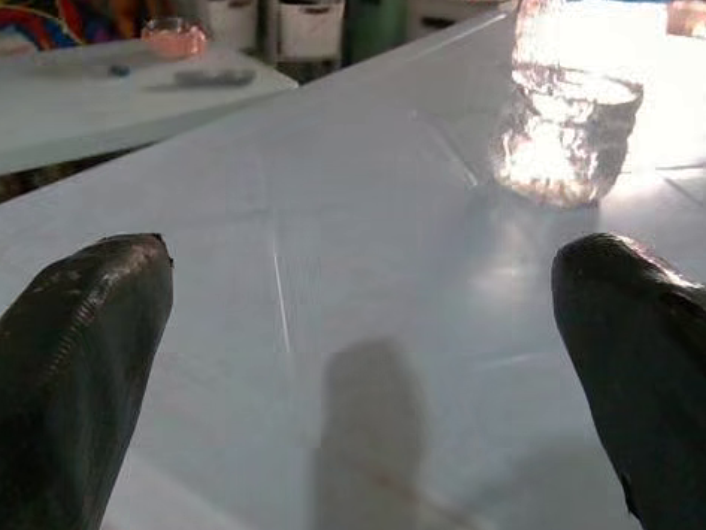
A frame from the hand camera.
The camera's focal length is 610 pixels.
Query: Estimate the camera's range to point (355, 488). Report lengths in inches.
Result: 6.2 inches
Query: Relative to the camera, is point (118, 179) nearer than point (284, 320)?
Result: no
Query: Based on this photo, what's the distance between point (118, 179) and point (332, 111)? Report lengths in inches.
Result: 6.0 inches
Query: hey which is further back, point (44, 191) or point (82, 254)
Result: point (44, 191)
Query: From this vantage point, how far off is point (332, 111)? Report lengths in inches.
Result: 14.9 inches
Query: Check whether the distance from the camera to point (573, 17) exceeds 20 inches.
Result: no
Query: Judging from the image, how far is point (355, 488) from point (284, 320)? Report lengths in inches.
Result: 2.6 inches
